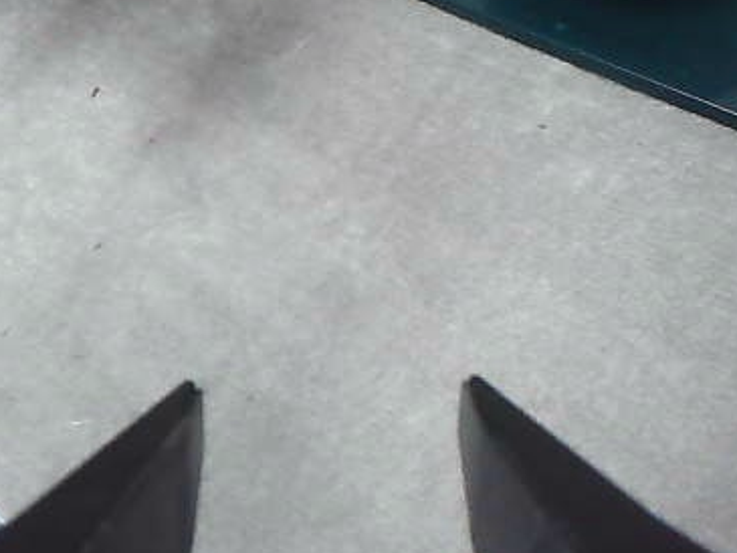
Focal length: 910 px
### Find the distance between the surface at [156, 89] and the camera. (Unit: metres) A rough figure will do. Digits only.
0.39

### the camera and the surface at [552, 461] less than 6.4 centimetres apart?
nope

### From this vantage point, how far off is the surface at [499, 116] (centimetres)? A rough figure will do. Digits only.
34

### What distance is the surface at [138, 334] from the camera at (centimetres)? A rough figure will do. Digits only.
34

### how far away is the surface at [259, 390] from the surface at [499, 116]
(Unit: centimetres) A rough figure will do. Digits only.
13

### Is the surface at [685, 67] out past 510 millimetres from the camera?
nope

